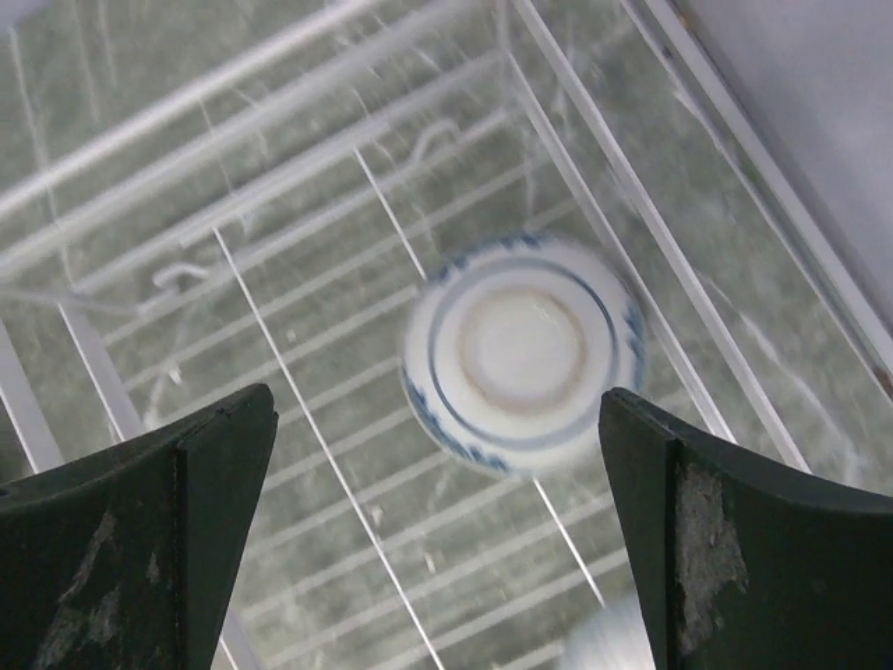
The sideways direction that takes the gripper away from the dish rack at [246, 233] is right.
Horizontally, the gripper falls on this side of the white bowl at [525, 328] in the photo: left
